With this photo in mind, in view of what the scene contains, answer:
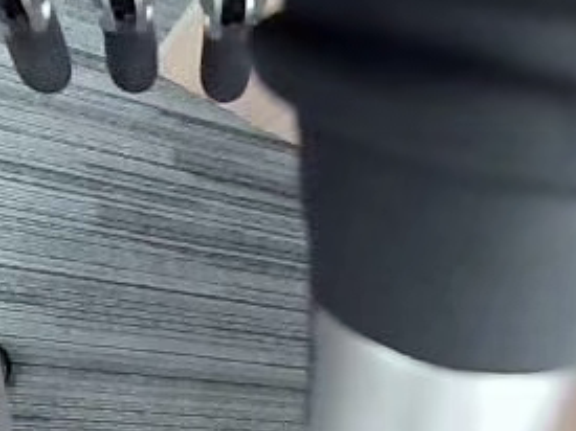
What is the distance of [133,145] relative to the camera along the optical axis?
654 mm

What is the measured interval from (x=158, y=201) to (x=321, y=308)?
1.979 ft

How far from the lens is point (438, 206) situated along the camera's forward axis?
0.056 m

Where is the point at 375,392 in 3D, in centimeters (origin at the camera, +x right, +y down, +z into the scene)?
(0.9, 1.8, 6.6)

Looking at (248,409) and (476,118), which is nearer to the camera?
(476,118)

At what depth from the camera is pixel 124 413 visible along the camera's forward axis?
582mm

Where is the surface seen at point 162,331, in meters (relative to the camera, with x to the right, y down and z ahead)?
(-0.128, 0.117, 0.622)

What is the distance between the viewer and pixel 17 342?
542 millimetres

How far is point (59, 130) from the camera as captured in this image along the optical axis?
0.614 metres

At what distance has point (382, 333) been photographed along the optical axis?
6.3 centimetres

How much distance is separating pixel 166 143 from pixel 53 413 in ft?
0.992

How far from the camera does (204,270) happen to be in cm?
66.5

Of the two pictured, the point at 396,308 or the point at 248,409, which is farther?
the point at 248,409

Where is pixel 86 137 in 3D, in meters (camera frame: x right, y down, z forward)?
(-0.207, -0.081, 0.629)

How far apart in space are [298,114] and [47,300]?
1.838 feet

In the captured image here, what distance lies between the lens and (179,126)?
69.1cm

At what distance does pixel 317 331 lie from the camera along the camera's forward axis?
0.228ft

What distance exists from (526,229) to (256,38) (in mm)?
31

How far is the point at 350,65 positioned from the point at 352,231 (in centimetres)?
1.6

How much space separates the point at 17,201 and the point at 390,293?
1.899 feet

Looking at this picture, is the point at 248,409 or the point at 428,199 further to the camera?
the point at 248,409
